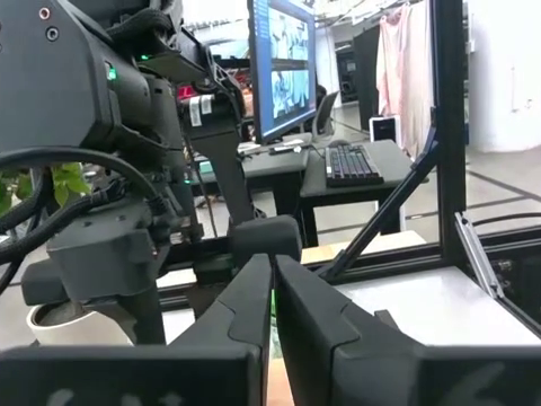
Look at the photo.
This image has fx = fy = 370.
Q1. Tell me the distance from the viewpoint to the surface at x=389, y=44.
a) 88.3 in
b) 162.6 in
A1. b)

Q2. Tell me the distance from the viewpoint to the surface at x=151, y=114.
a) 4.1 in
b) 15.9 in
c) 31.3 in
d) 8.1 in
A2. d)

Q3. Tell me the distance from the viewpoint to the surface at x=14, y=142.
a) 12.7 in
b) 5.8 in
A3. b)

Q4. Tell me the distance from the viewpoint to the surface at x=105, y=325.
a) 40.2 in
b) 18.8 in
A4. b)

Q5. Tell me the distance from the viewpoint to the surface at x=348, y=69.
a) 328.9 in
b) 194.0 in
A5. b)

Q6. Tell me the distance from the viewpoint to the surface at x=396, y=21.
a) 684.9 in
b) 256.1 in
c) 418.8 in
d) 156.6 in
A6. d)

